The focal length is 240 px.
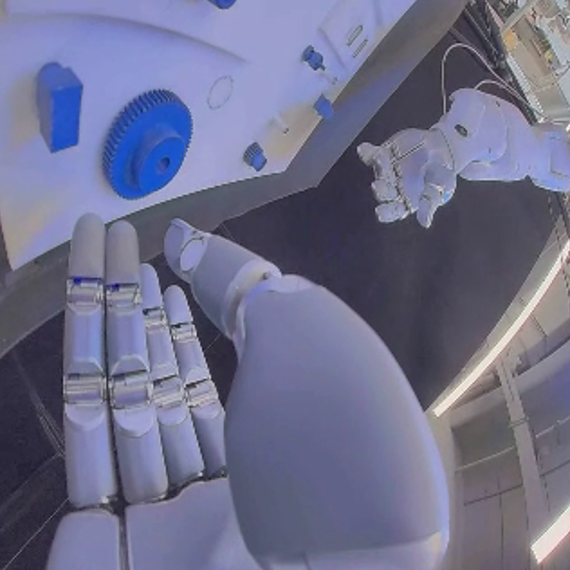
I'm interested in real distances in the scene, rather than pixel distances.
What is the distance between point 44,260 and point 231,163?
0.636 feet

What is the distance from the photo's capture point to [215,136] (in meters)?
0.19

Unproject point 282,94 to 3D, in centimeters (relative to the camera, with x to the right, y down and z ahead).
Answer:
(0.1, -15.5, 22.4)

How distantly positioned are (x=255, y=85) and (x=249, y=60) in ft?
0.09

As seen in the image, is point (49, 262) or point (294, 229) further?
point (294, 229)

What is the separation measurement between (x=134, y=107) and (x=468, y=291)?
1.31m

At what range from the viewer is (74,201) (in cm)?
10.7

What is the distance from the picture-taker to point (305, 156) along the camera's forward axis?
1.506 feet

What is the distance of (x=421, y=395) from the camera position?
44.49 inches

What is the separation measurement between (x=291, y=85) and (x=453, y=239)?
40.91 inches

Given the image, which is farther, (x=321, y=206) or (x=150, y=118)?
(x=321, y=206)

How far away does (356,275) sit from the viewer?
1035mm

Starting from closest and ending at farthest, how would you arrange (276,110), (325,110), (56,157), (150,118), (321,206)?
1. (56,157)
2. (150,118)
3. (276,110)
4. (325,110)
5. (321,206)

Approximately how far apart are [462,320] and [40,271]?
1.39m

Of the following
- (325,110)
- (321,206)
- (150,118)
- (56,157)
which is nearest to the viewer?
(56,157)

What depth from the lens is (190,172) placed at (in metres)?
0.20

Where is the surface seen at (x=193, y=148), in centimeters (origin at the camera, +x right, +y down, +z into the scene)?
(-7.0, -9.1, 17.9)

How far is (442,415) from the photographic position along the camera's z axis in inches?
78.06

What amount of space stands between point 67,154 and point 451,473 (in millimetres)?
2808

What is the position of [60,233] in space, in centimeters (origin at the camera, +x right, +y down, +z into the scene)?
(-13.7, -3.2, 10.9)

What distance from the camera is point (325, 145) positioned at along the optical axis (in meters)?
0.51

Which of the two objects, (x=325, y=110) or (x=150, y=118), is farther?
(x=325, y=110)

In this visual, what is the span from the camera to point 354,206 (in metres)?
0.97
